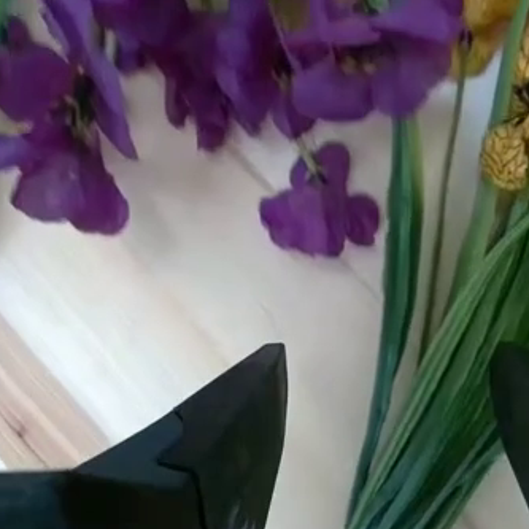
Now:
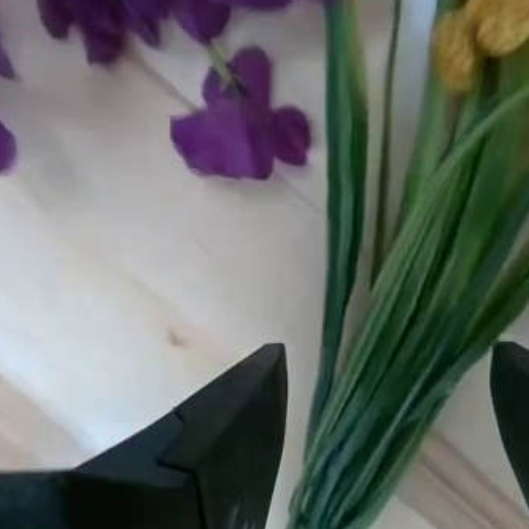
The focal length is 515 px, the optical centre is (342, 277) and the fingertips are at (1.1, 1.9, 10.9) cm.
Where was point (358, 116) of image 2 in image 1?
[417, 206]
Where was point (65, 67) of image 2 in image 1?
[178, 150]
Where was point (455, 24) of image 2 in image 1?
[509, 137]
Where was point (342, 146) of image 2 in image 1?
[402, 229]
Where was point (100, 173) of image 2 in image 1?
[194, 240]
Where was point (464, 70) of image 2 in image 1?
[517, 174]
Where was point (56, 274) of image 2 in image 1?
[141, 322]
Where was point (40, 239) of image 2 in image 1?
[134, 291]
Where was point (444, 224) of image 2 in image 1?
[493, 303]
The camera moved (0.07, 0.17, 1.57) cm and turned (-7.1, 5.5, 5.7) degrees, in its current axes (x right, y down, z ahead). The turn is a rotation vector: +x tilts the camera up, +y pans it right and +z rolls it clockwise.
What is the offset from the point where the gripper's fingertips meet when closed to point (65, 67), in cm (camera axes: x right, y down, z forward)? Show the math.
Match in image 1: (178, 150)
Lens distortion: small
Corrected for the turn = (178, 150) rotated by (7.1, -5.5, -5.7) degrees = (98, 95)
Parallax in x = 98 - 65 = 33 px
Pixels from centre = 98 - 342 = -244 px
Depth = (focal length * move right - pixels from centre * move ahead) / parallax = (515 * 0.07 - (-244) * 1.57) / 33 = (36.05 - (-383.08)) / 33 = 419.13 / 33 = 12.7 cm
Right of the camera = (x - centre x) * depth / focal length = (65 - 342) * 12.7 / 515 = -6.8 cm
Down from the camera = (y - centre y) * depth / focal length = (67 - 277) * 12.7 / 515 = -5.2 cm
From the fingertips = (right, down, depth) - fingertips = (-6.8, -5.2, 12.7) - (1.1, 1.9, 10.9) = (-7.9, -7.1, 1.8) cm
Would the fingertips close on that exact spot? no
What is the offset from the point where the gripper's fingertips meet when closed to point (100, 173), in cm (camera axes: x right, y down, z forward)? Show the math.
Match in image 1: (194, 240)
Lens distortion: small
Corrected for the turn = (194, 240) rotated by (7.1, -5.5, -5.7) degrees = (130, 191)
Parallax in x = 130 - 100 = 30 px
Pixels from centre = 130 - 342 = -212 px
Depth = (focal length * move right - pixels from centre * move ahead) / parallax = (515 * 0.07 - (-212) * 1.57) / 30 = (36.05 - (-332.84)) / 30 = 368.89 / 30 = 12.3 cm
Right of the camera = (x - centre x) * depth / focal length = (100 - 342) * 12.3 / 515 = -5.8 cm
Down from the camera = (y - centre y) * depth / focal length = (173 - 277) * 12.3 / 515 = -2.5 cm
From the fingertips = (right, down, depth) - fingertips = (-5.8, -2.5, 12.3) - (1.1, 1.9, 10.9) = (-6.9, -4.4, 1.4) cm
Would the fingertips close on that exact spot? no
